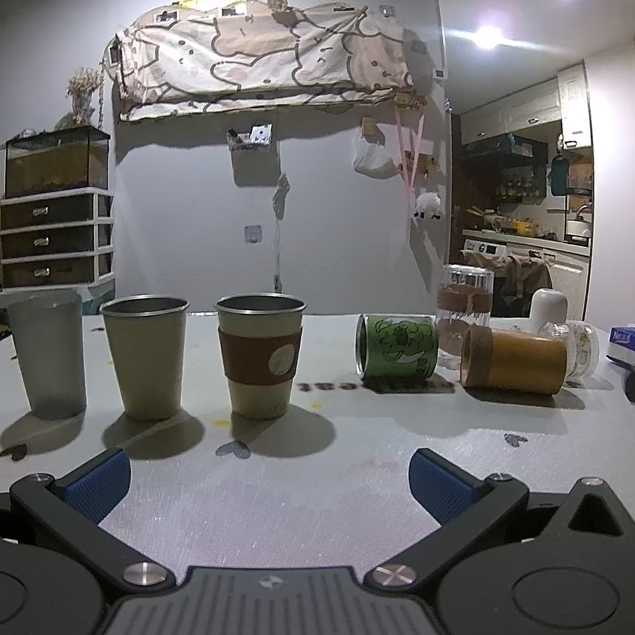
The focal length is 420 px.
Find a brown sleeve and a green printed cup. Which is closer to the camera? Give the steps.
Brown sleeve: pixel (261, 354), depth ~ 35.4 cm
Green printed cup: pixel (395, 347), depth ~ 43.9 cm
Depths: 35.4 < 43.9
Closer to the camera: brown sleeve
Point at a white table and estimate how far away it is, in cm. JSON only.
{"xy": [270, 506], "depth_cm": 26.5}
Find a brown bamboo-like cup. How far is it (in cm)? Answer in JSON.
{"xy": [515, 359], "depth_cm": 40.1}
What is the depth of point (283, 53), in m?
1.091
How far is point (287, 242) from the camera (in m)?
1.323
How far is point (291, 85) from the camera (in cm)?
111.9
